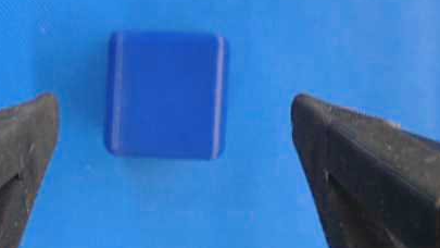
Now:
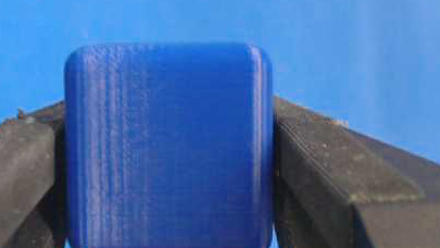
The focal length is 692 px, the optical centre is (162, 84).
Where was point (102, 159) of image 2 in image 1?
moved
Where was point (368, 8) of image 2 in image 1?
out of view
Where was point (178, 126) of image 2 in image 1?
moved
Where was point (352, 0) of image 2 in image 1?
out of view
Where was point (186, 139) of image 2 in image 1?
moved
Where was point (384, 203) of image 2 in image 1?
on the gripper
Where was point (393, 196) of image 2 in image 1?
on the gripper
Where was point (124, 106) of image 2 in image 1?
moved
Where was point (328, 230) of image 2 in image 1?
on the gripper
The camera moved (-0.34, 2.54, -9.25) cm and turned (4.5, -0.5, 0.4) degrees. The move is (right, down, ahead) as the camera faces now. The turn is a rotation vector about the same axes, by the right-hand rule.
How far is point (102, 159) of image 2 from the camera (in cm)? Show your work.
Same point in image 1: it moved, so can't triangulate
Depth by eye ≈ 12.6 cm
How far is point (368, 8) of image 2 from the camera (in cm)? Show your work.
Same point in image 1: out of view, so can't triangulate
Depth by eye ≈ 35.7 cm
